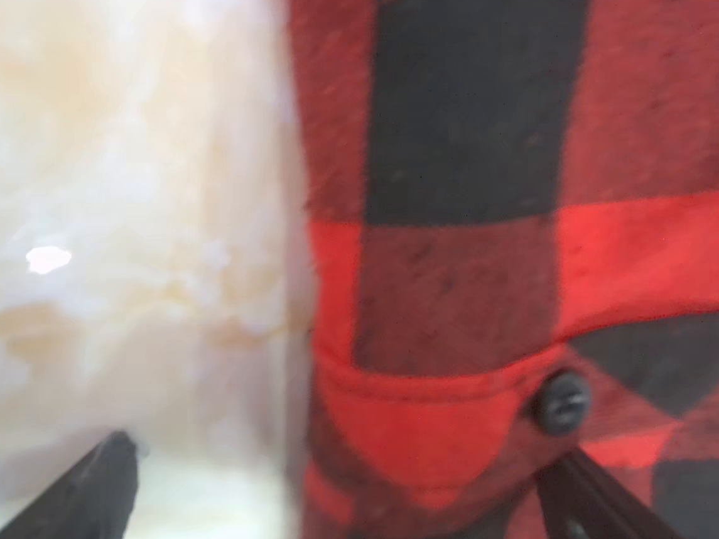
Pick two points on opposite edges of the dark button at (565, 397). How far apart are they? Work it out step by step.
True span ≈ 1.3 cm
Edge pixels: (542, 430), (582, 376)
Span in the image = √((582 - 542)² + (430 - 376)²) = 67 px
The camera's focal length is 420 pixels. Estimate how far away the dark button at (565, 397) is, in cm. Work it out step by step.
Depth = focal length · true span / span in the image = 420 · 1.3 / 67 = 8.1 cm
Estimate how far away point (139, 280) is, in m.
0.089
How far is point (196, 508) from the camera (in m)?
0.103
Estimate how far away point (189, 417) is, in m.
0.098
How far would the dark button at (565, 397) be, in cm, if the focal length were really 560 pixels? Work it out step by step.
Depth = focal length · true span / span in the image = 560 · 1.3 / 67 = 10.9 cm
